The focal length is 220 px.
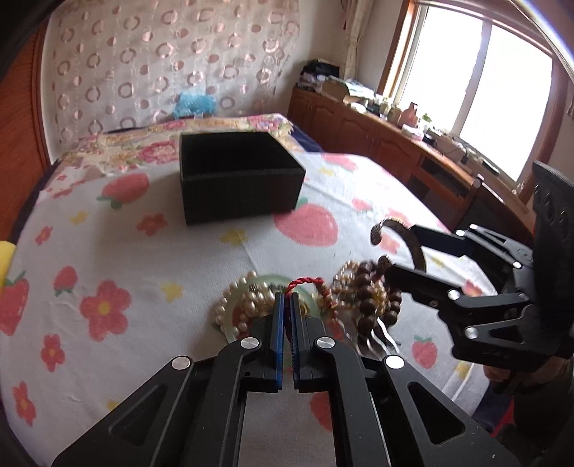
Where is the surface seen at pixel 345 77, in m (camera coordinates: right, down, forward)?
(0.563, -1.593, 1.611)

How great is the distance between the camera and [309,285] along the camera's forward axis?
0.195 meters

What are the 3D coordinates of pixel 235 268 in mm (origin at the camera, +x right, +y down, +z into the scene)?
(-46, 22, 193)

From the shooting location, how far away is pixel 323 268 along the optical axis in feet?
0.702

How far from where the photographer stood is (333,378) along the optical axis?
0.204ft

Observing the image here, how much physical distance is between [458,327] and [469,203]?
30.71 inches

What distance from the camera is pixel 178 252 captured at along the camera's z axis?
19.0cm

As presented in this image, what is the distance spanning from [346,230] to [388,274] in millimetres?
135

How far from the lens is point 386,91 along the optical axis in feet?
4.847

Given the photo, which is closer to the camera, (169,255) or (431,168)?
(169,255)

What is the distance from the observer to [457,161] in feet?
3.645

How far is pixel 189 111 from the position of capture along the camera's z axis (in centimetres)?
153.5

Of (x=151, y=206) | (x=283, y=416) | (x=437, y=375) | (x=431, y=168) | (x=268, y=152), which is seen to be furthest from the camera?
(x=431, y=168)

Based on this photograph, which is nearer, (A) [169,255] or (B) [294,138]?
(A) [169,255]

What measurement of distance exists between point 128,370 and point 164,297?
0.069 metres

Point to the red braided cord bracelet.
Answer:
[301,280]

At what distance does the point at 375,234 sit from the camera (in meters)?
0.153

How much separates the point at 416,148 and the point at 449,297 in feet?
4.443

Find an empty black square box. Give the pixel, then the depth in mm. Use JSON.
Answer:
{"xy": [240, 183], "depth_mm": 202}

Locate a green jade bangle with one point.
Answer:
[267, 280]
